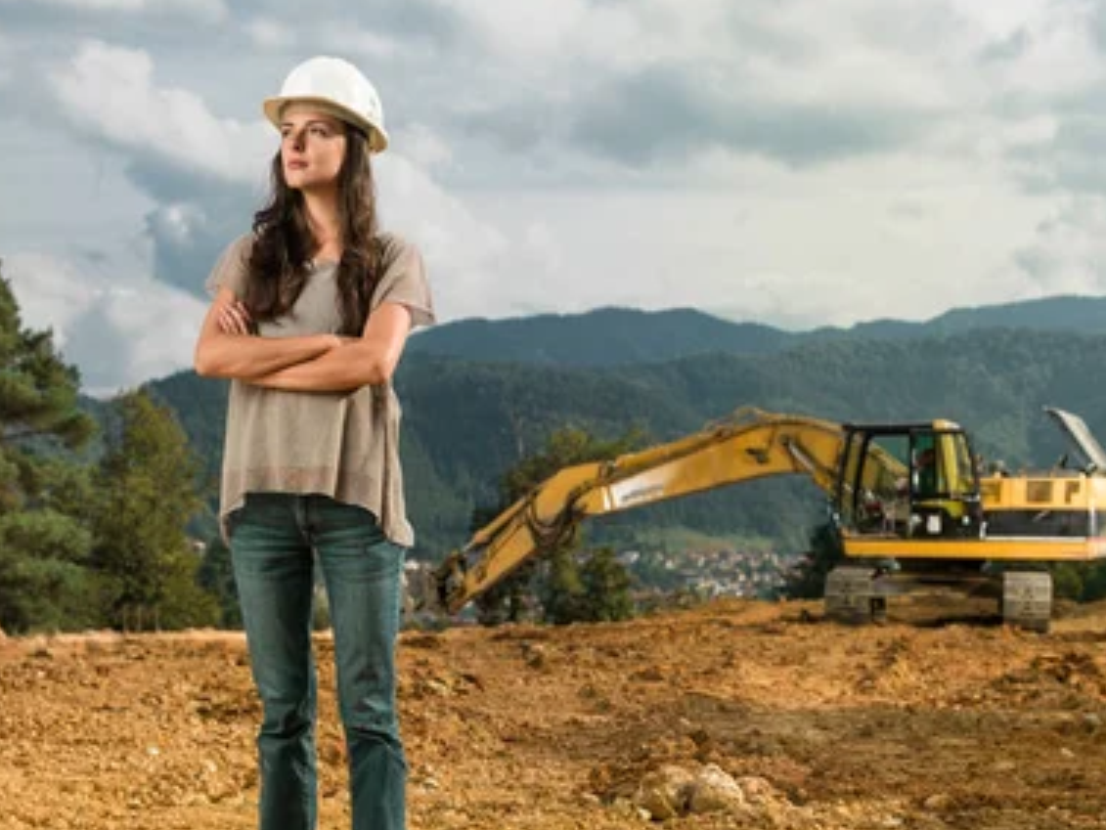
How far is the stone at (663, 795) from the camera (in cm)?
582.0
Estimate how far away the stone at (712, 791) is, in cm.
575.4
